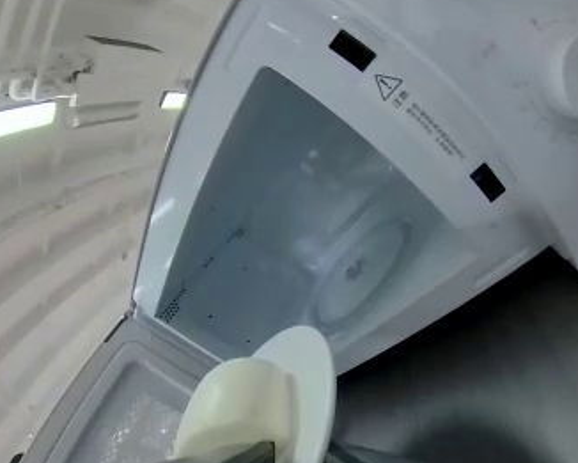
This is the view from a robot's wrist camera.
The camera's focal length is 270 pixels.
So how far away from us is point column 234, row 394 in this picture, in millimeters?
around 105 millimeters
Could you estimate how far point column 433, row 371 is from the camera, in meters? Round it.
around 0.17 meters
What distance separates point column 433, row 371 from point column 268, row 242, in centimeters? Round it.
around 39 centimeters
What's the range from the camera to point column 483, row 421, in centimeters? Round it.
around 11 centimeters
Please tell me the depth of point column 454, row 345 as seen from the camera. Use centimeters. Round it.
around 17 centimeters
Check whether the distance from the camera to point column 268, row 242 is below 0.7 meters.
yes
